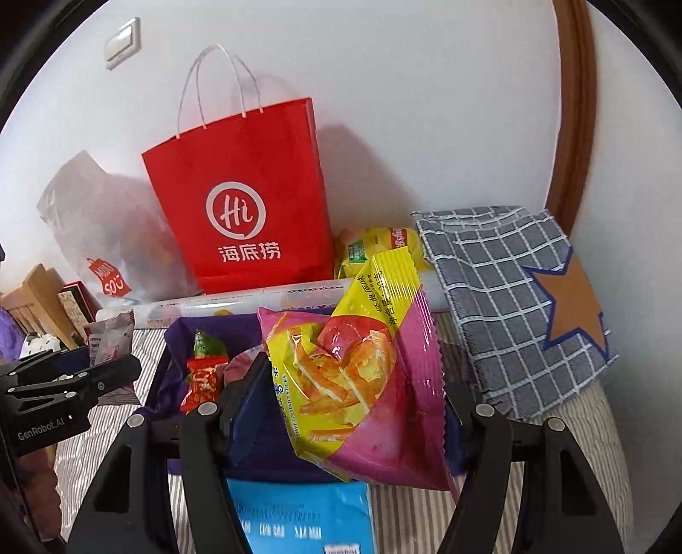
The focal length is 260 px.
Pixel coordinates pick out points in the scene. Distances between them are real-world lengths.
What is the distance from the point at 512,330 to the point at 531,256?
0.14m

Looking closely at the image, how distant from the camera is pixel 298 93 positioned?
298 mm

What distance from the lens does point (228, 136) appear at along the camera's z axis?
22.9 cm

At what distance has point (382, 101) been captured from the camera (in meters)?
0.31

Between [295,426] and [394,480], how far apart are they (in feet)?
0.14

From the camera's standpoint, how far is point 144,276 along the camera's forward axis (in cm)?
33.1

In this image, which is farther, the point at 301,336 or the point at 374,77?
the point at 374,77

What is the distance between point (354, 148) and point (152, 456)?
41.8 cm

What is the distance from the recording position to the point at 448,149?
14.26 inches

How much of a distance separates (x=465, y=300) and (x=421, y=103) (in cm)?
29.6

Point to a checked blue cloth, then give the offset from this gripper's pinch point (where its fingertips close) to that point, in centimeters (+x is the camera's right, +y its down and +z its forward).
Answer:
[512,307], offset (21.4, -1.4, 16.3)

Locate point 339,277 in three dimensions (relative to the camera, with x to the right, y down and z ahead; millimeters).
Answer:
(-10, -19, 380)

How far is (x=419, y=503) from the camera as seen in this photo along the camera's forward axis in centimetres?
18.2

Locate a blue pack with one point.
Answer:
(299, 520)

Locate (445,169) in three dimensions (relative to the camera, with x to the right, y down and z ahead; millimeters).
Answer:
(166, -202, 385)

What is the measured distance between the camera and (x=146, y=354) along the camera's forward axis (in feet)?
1.09

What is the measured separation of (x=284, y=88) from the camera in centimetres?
29.0

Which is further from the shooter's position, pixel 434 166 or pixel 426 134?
pixel 434 166

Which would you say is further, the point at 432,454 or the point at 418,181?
the point at 418,181
